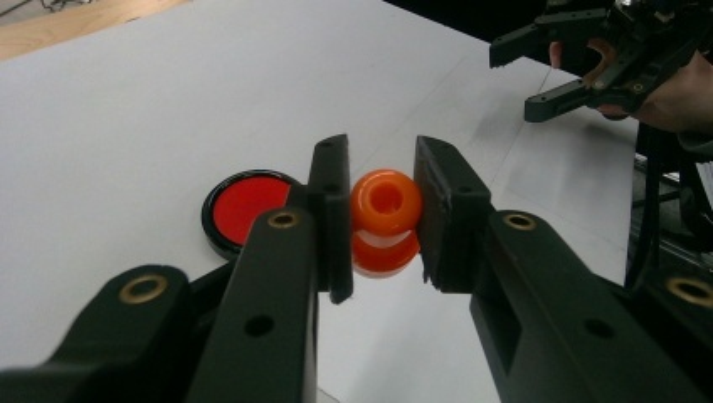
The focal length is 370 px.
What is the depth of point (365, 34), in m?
0.426
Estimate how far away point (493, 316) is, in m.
0.078
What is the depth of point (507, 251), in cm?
6.9
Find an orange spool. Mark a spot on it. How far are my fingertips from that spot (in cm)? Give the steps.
Where the fingertips would meet: at (372, 185), depth ~ 10.8 cm
Orange spool: at (384, 200), depth ~ 10.5 cm
Forward = object depth - fingertip depth = 10.5 - 10.8 = -0.3 cm
Right of the fingertips ~ 0.3 cm
Down from the fingertips ~ 0.4 cm
Total distance = sqrt(forward**2 + right**2 + down**2) = sqrt((-0.3)**2 + 0.3**2 + 0.4**2) = 0.6 cm
